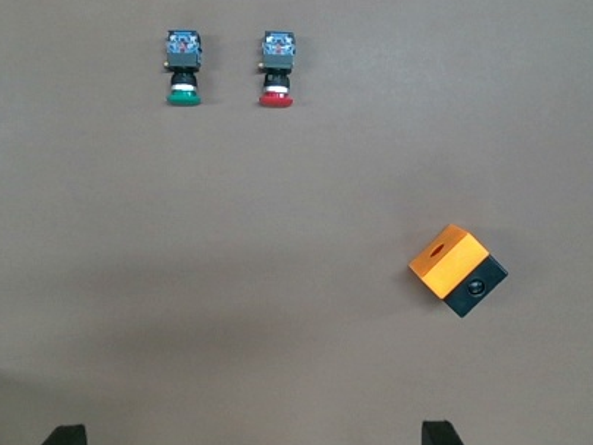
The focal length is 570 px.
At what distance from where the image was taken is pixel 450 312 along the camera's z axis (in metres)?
0.694

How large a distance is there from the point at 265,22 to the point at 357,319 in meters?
0.369

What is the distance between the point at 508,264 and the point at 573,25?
28.5cm

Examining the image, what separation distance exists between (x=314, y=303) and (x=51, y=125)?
37.8 centimetres

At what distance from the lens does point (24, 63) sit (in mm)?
656

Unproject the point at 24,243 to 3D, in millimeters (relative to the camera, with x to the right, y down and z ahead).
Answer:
(-332, 26, 685)

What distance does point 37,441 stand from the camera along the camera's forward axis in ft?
2.355

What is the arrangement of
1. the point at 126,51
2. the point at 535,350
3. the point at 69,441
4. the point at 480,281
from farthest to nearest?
the point at 535,350 → the point at 126,51 → the point at 480,281 → the point at 69,441

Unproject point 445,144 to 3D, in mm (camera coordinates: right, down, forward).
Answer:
(175, -92, 667)

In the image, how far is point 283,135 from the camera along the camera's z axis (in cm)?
66.7

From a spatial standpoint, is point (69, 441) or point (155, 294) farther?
point (155, 294)

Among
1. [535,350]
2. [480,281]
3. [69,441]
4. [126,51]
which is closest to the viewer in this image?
[69,441]

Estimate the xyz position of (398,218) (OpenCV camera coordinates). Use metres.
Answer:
(0.122, -0.004, 0.679)

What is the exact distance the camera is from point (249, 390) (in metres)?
0.709

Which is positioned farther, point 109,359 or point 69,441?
point 109,359

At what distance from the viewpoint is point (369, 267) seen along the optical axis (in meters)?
0.687

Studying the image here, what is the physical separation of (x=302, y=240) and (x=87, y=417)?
357 millimetres

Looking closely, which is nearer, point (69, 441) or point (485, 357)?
point (69, 441)

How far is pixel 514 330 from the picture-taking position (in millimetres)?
697

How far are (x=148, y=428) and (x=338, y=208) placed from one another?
14.54 inches

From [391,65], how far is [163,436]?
53.9cm

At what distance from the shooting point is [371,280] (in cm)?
68.9

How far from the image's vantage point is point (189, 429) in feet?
2.352
